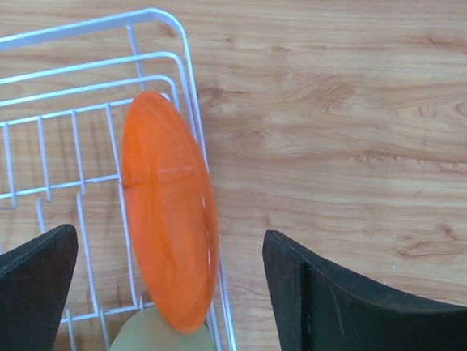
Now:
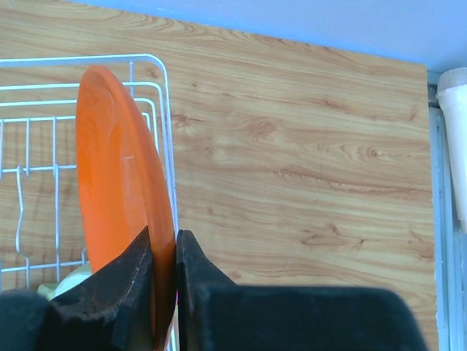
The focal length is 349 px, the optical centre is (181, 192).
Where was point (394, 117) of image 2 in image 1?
out of view
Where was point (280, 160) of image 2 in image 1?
[363, 139]
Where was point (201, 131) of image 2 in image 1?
[246, 108]
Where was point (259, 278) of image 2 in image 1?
hidden
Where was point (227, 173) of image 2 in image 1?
[286, 166]
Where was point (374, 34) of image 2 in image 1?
out of view
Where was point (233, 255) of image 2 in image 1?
hidden
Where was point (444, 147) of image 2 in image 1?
out of view
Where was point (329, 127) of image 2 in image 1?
[436, 79]
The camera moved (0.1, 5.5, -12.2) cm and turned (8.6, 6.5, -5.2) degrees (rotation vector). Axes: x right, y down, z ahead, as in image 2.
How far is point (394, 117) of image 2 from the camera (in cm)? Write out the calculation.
Match in image 1: out of view, so can't triangulate
Depth ≈ 48.9 cm
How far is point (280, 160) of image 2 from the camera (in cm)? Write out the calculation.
Match in image 1: (363, 139)
Lens distortion: small
Corrected for the turn = (363, 139) rotated by (-8.6, -6.5, 5.2) degrees = (316, 207)
Parallax in y = 207 - 160 = 47 px
Pixels from centre = 207 - 192 = 15 px
Depth = (focal length · move down - pixels from centre · move ahead) / parallax = (349 · 5.5 - 15 · (-12.2)) / 47 = (1919.5 - (-183)) / 47 = 2102.5 / 47 = 44.7 cm
